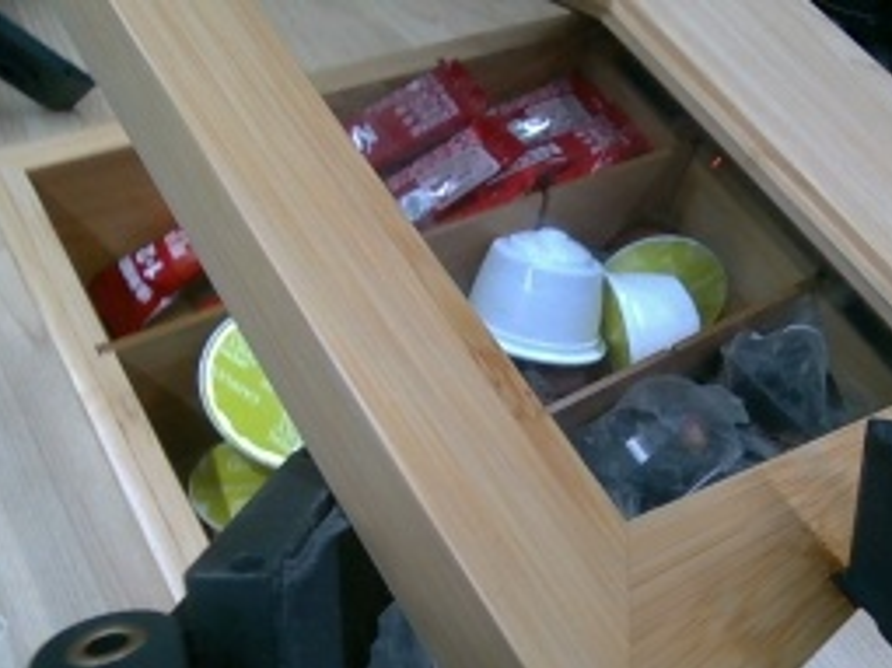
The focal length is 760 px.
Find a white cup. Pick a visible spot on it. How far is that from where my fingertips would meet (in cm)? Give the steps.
Where the fingertips would meet: at (615, 464), depth ~ 11.2 cm
White cup: at (536, 285), depth ~ 23.7 cm
Ahead = object depth - fingertip depth = 23.7 - 11.2 = 12.5 cm
Right of the fingertips ~ -1.4 cm
Down from the fingertips ~ -4.8 cm
Straight-line distance = sqrt(ahead**2 + right**2 + down**2) = sqrt(12.5**2 + (-1.4)**2 + (-4.8)**2) = 13.5 cm
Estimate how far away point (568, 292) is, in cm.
24.0
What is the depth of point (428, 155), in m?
0.257
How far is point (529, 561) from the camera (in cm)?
7.6
